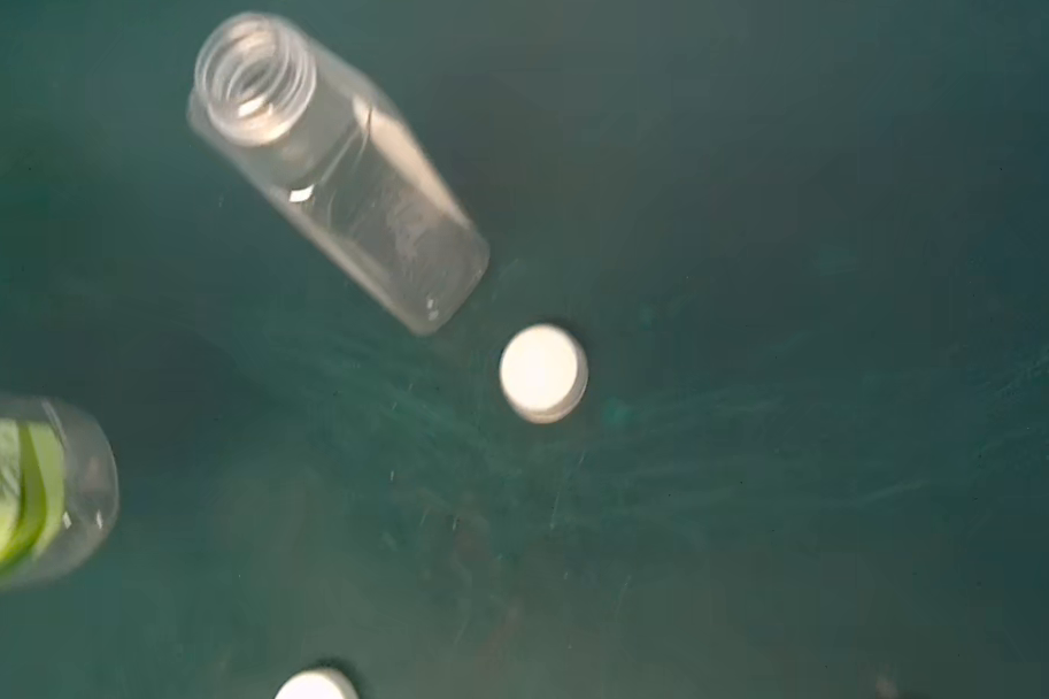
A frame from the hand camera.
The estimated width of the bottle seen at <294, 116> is 0.054 metres.
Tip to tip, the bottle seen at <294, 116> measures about 0.157 metres.
